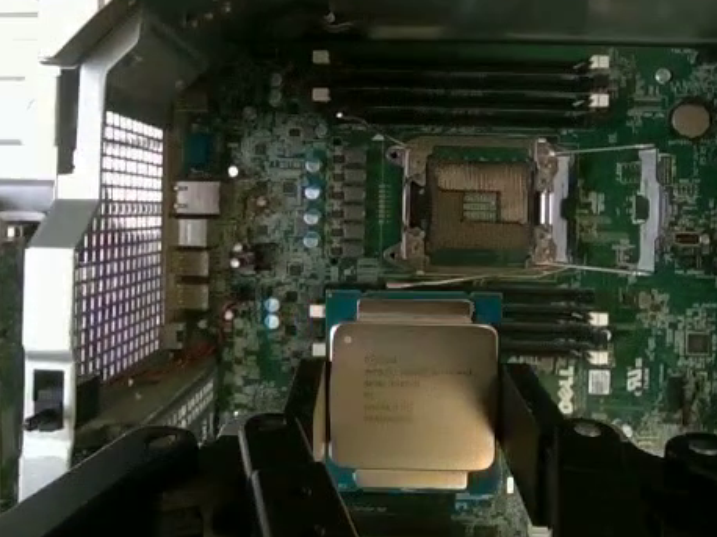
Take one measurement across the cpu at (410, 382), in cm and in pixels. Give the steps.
Real size ≈ 4.4 cm
Edge pixels: (407, 490), (413, 295)
Size in pixels = sqrt((413 - 407)^2 + (490 - 295)^2) = 195 px
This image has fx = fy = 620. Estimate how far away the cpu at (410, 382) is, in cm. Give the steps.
Distance = focal length * real size / size in pixels = 620 * 4.4 / 195 = 14.0 cm
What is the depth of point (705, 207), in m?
0.34
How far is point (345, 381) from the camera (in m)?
0.14
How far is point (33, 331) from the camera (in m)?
0.20
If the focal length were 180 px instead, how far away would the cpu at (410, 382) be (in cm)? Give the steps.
Distance = focal length * real size / size in pixels = 180 * 4.4 / 195 = 4.1 cm
